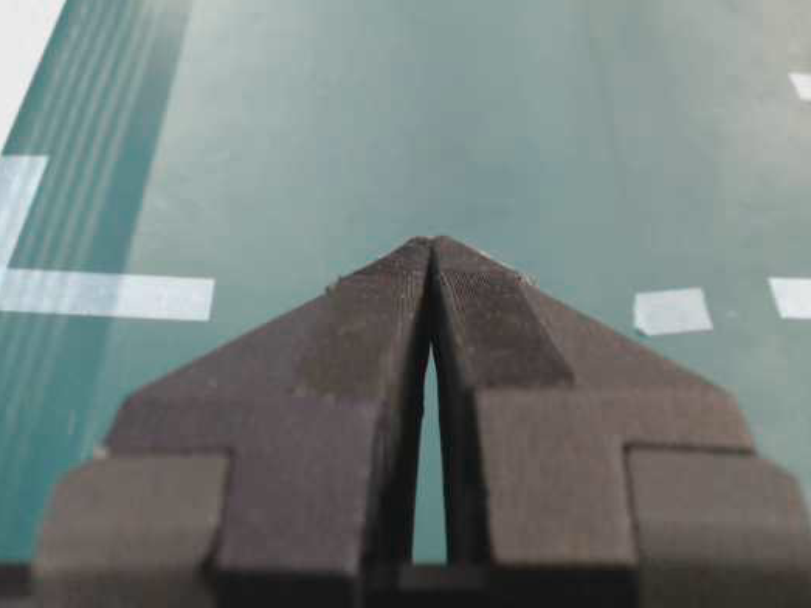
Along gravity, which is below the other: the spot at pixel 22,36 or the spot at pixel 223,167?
The spot at pixel 223,167 is lower.
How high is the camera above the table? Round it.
It's 26 centimeters up.
